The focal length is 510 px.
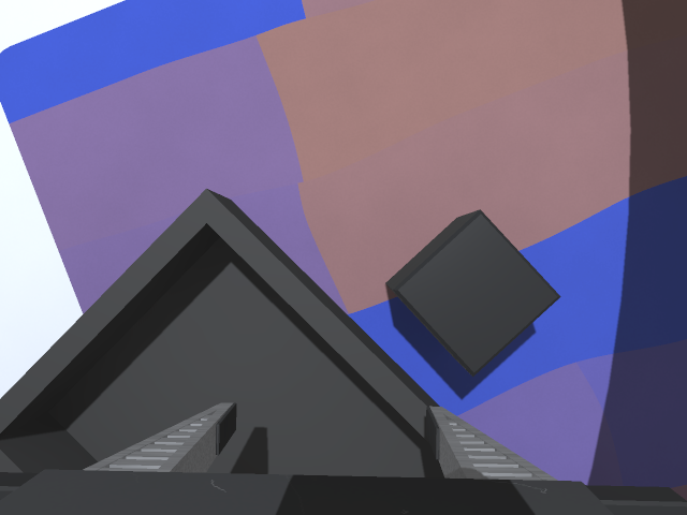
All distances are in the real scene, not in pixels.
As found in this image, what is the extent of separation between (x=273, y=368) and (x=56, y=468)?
80mm

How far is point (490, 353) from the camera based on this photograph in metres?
0.156

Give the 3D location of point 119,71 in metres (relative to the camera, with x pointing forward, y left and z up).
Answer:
(0.194, 0.086, 0.071)

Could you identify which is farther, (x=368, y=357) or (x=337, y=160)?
(x=337, y=160)

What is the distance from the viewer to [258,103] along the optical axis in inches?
7.63

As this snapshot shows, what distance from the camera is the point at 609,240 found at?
0.630 ft

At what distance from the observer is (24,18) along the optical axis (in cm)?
19.6

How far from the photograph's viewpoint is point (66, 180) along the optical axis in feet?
0.640

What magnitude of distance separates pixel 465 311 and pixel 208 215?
8.6 centimetres

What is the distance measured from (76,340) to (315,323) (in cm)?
7.6

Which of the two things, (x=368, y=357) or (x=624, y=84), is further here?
(x=624, y=84)

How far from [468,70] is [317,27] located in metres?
0.060

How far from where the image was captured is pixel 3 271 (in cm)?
19.7

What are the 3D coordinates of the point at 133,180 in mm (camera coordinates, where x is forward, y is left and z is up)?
(195, 81, 29)

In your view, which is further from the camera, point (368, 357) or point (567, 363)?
point (567, 363)

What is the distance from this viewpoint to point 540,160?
0.192 m

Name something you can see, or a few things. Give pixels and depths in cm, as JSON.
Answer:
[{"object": "tray", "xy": [214, 352], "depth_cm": 19.2}, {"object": "cube", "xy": [472, 290], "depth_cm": 15.6}]

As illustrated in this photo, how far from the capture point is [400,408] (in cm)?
16.1
